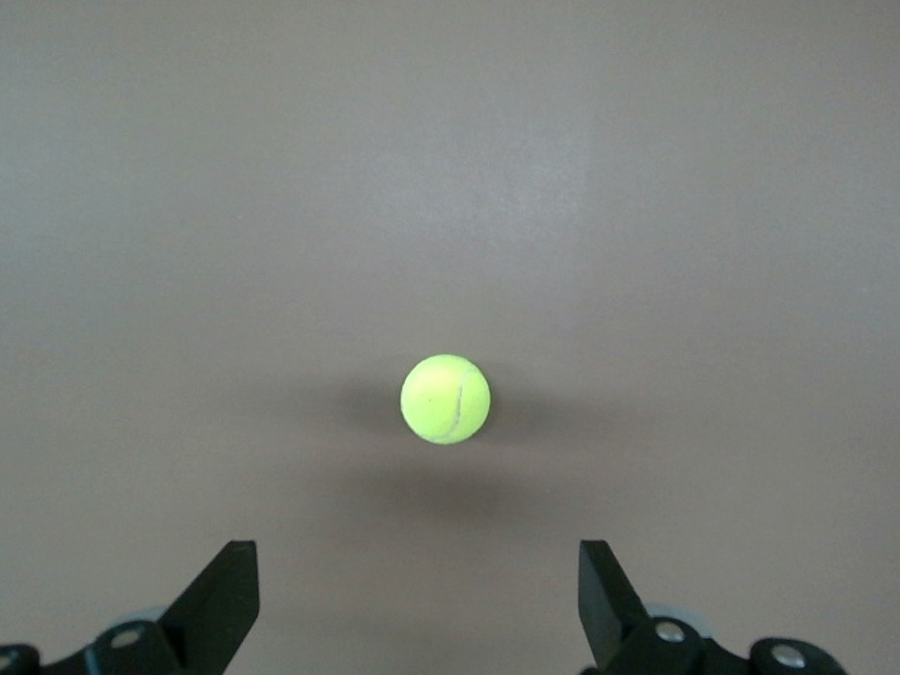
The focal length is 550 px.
Tell me if the ball would slide into a 3 cm opening without touching the sides. Reply YES or NO.
Answer:
NO
Estimate the camera's range to the ball.
Answer:
38.2 cm
